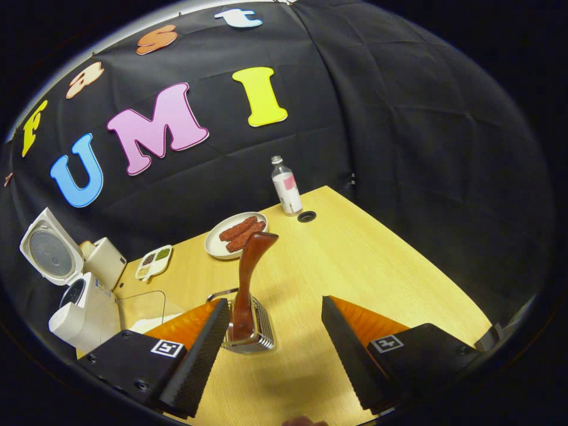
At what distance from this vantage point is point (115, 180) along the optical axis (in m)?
0.518

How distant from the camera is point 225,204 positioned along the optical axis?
0.737 meters

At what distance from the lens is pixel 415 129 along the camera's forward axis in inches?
20.36

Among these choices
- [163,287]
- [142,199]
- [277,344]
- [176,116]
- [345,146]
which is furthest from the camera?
[345,146]

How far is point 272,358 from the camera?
0.198m

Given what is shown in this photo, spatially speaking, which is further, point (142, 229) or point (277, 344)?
point (142, 229)

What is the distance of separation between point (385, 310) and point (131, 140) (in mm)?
910

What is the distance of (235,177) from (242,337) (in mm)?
642

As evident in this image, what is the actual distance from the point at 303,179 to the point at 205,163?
41.7cm

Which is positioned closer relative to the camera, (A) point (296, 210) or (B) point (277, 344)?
(B) point (277, 344)

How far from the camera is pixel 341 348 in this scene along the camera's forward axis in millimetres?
83

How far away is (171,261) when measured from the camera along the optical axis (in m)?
0.520

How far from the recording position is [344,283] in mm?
297

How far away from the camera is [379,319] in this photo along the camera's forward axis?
9.0 cm

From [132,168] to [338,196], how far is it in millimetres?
760

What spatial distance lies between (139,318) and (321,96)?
1.109 meters

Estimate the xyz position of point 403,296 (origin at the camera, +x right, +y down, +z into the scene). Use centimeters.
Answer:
(18.9, 14.5, 22.7)

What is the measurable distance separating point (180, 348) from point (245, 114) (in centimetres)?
76.0

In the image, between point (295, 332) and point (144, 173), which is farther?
point (144, 173)

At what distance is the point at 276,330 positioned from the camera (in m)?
0.247

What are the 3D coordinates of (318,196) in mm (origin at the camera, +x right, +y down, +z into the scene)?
(114, -64, 628)

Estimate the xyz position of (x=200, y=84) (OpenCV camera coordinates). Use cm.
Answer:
(-30.5, -55.9, 50.8)

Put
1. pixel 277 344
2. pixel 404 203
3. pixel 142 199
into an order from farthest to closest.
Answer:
pixel 404 203, pixel 142 199, pixel 277 344
